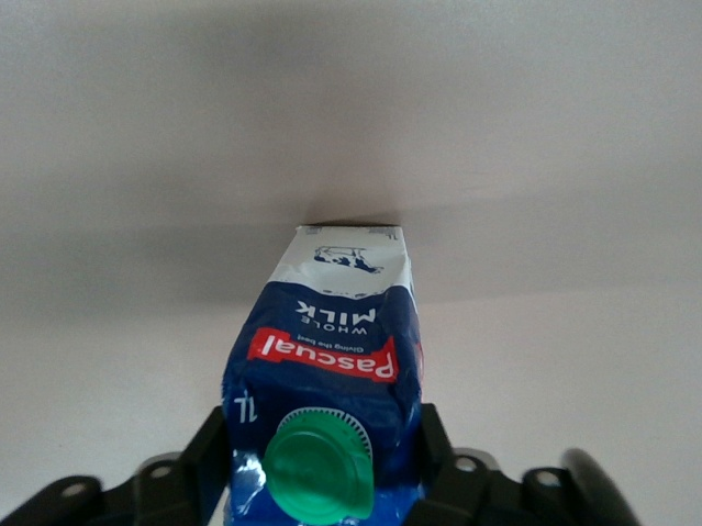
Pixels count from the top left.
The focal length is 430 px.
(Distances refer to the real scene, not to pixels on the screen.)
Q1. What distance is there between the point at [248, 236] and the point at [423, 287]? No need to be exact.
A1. approx. 0.14 m

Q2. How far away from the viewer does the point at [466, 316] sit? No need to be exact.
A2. approx. 0.34 m

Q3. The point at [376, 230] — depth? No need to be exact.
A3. approx. 0.30 m

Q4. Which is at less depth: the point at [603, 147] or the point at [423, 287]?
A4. the point at [603, 147]

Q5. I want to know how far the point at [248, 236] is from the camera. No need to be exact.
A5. approx. 0.31 m

